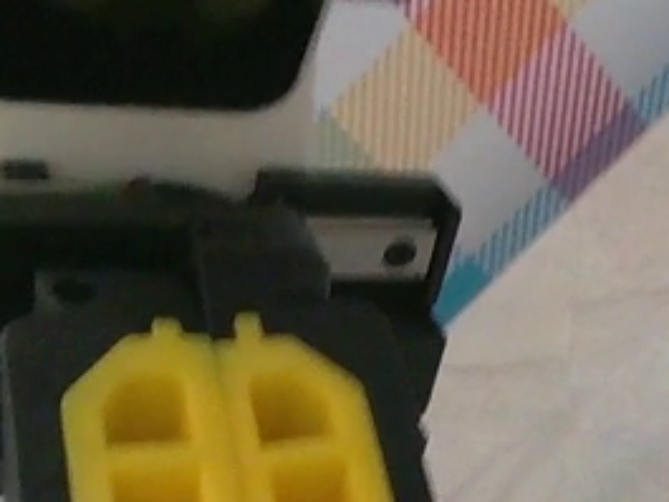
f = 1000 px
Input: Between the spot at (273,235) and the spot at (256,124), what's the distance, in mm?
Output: 19 mm
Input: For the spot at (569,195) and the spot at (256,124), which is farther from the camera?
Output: The spot at (569,195)
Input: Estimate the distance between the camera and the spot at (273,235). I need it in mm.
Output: 143 mm
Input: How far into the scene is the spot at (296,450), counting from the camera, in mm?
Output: 120 mm
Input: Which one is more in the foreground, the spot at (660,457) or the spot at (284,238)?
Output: The spot at (284,238)
